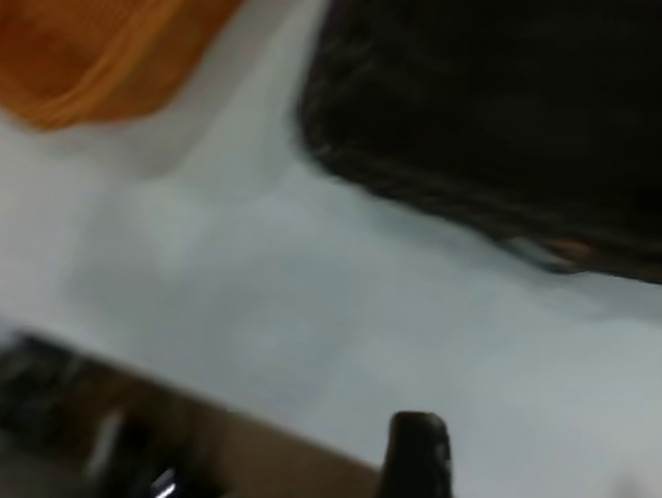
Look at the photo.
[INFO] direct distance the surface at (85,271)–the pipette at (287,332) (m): not in frame
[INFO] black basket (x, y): (575,53)
